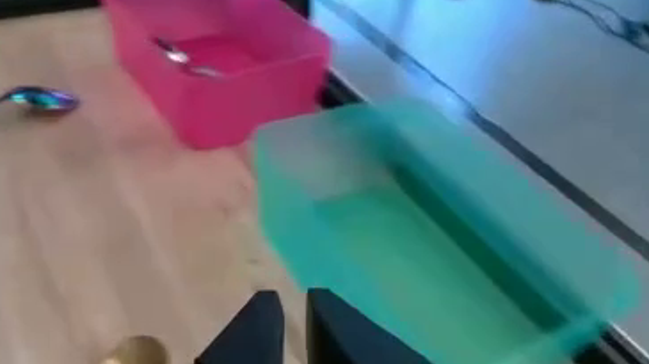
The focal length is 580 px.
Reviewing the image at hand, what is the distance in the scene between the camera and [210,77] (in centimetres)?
38.2

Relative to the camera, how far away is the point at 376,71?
2416 millimetres

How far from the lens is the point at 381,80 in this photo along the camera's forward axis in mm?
2367

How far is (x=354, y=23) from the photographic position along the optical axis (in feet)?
8.948

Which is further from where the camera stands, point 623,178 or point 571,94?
point 571,94

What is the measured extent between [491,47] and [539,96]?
1.350 feet

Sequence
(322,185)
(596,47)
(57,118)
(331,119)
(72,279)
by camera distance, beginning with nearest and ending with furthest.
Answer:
(72,279) → (331,119) → (322,185) → (57,118) → (596,47)

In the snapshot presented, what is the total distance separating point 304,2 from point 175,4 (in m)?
0.135

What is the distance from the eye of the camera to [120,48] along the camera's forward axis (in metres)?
0.491

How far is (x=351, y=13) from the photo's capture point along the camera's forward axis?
2.803 m

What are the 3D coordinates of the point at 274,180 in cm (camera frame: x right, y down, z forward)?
(-2.9, -0.1, 32.4)

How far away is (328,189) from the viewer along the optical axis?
398 millimetres

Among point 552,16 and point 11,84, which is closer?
point 11,84

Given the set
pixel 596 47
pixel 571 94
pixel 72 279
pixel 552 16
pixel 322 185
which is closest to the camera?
pixel 72 279

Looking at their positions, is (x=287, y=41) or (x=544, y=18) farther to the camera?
(x=544, y=18)

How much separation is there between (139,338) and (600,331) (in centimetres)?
22.6

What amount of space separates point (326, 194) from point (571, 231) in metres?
0.152

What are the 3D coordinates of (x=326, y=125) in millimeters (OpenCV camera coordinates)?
(0, -35, 367)

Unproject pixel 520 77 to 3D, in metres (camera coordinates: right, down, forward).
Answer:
(0.784, -0.424, 2.522)

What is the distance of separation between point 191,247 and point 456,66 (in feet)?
7.608

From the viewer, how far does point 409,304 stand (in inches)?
13.51

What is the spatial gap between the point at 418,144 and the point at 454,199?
0.044 metres

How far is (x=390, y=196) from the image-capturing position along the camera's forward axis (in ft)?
1.360
